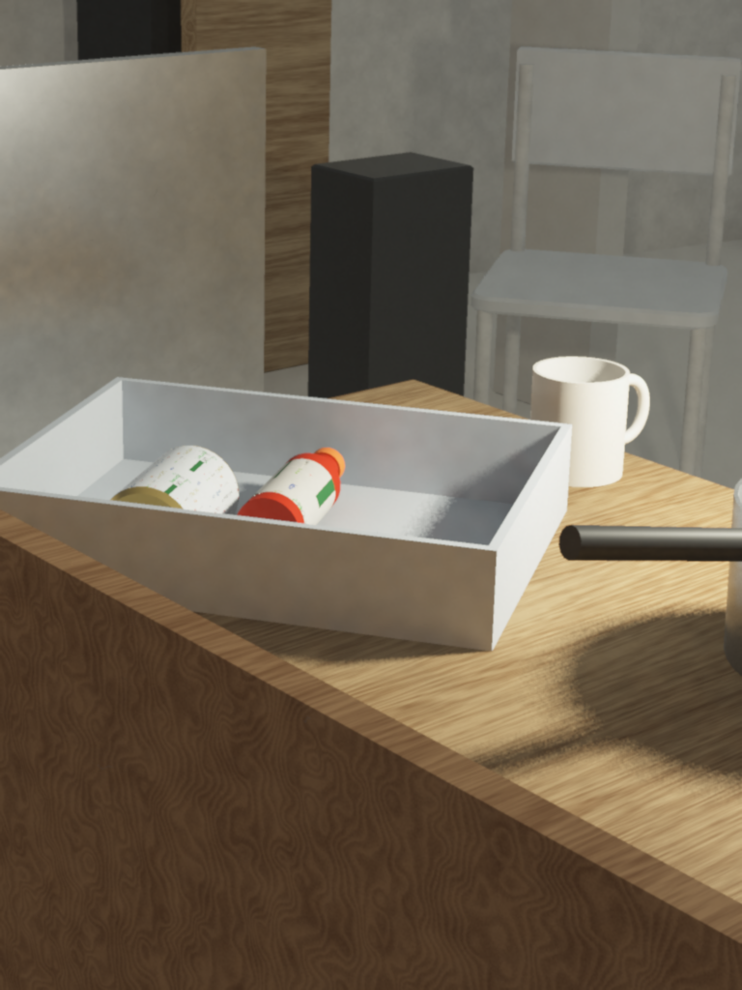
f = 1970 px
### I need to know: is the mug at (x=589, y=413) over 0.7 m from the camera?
Yep.

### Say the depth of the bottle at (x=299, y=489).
1.53 m from the camera.

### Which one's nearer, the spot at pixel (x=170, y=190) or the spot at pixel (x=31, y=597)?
The spot at pixel (x=31, y=597) sits closer.

